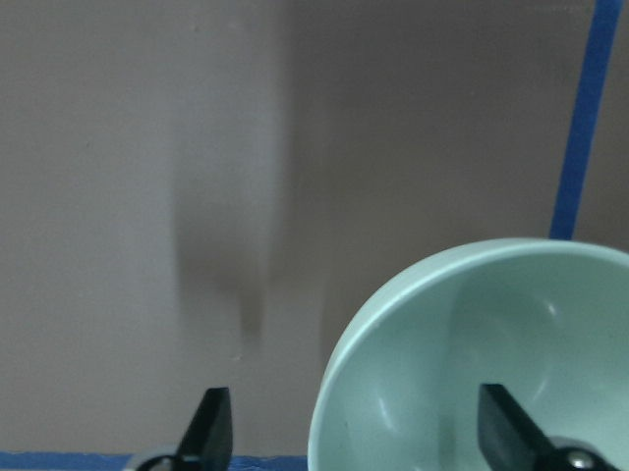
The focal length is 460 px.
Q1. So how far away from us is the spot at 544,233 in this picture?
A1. 18.2 centimeters

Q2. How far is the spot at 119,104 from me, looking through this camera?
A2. 16.0 centimeters

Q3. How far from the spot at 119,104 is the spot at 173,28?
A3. 3.2 centimeters

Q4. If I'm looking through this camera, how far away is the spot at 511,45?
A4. 16.2 centimeters

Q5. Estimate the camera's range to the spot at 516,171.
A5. 17.4 centimeters

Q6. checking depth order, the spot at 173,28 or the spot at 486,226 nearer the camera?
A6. the spot at 173,28

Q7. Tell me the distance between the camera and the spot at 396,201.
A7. 17.4 centimeters

